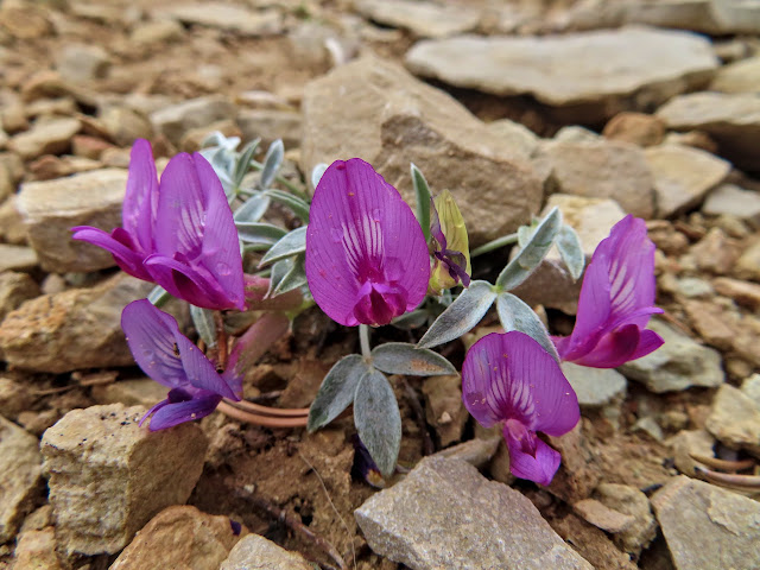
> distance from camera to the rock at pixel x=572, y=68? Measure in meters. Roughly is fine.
About 0.16m.
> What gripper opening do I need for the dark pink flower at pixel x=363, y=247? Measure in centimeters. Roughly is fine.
About 1cm.
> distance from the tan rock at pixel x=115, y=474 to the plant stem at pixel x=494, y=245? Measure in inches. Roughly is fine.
About 2in.
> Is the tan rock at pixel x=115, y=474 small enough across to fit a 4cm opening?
Yep.
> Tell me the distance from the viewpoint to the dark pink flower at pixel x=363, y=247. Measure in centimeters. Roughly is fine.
About 7cm.
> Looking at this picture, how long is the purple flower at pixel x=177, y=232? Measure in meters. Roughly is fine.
About 0.02m.
